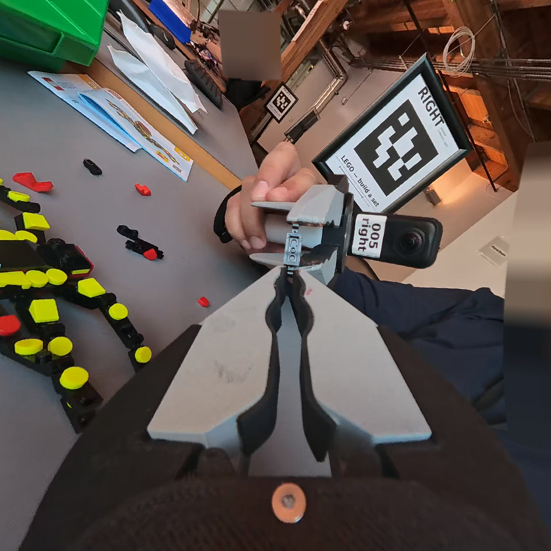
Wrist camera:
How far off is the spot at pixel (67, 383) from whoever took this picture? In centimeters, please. 10.4 cm
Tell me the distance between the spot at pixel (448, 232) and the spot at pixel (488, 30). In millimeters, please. 2475 mm
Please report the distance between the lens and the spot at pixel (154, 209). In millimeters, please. 296 mm
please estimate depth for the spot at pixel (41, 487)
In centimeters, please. 10.0 cm
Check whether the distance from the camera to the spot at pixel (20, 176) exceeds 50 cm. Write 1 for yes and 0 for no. 0
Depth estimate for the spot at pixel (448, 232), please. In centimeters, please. 470.5 cm
